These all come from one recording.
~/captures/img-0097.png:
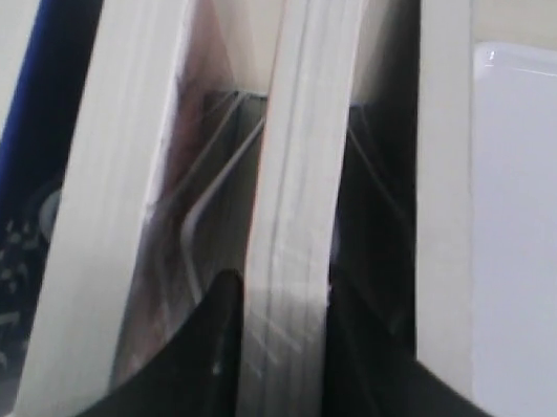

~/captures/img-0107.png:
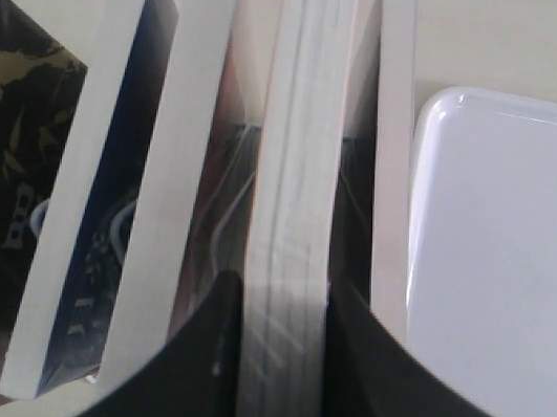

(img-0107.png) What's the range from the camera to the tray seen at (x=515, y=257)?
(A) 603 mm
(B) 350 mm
B
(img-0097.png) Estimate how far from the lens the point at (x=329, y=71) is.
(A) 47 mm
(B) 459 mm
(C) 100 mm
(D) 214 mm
C
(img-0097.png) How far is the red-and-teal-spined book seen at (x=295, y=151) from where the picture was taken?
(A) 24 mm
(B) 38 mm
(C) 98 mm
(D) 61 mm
C
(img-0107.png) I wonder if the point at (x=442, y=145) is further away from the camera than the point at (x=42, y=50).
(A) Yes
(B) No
A
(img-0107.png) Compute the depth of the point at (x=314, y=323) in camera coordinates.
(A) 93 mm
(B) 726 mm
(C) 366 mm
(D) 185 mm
A
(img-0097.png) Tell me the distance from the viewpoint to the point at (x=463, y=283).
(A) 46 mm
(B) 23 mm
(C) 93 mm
C
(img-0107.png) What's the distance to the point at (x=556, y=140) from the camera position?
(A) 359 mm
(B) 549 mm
A
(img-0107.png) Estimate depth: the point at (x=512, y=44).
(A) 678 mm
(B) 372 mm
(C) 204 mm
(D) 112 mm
B
